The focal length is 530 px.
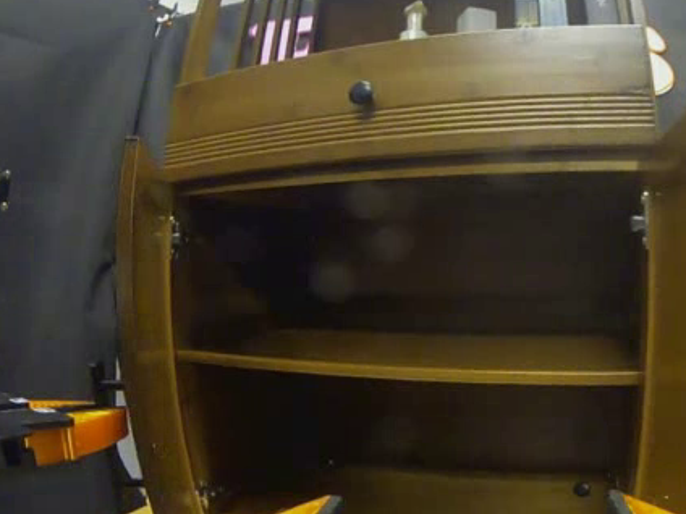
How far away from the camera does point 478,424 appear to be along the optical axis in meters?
0.876

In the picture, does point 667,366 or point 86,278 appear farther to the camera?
point 86,278

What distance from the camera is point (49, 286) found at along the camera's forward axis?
42.16 inches

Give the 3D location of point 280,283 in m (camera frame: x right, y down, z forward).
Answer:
(-0.109, 0.051, 0.895)

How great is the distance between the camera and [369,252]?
930mm

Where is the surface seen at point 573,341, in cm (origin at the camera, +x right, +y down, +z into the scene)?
(30.7, 13.0, 63.8)

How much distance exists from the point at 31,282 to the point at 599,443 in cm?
123.8

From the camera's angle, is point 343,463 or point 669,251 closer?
point 669,251

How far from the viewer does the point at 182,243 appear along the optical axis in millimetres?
647

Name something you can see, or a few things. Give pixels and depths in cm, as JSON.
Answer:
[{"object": "brown wooden shoe cabinet", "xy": [410, 113], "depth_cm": 49.2}]

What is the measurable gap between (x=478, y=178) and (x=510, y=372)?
22.7 cm

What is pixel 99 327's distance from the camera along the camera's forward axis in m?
1.158

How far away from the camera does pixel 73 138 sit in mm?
1143

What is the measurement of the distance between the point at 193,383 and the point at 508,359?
0.402 meters

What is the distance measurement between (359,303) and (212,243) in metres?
0.328

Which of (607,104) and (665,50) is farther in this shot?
(665,50)

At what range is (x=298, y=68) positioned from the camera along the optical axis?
1.807 ft

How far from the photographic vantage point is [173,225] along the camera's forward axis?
63.0 centimetres
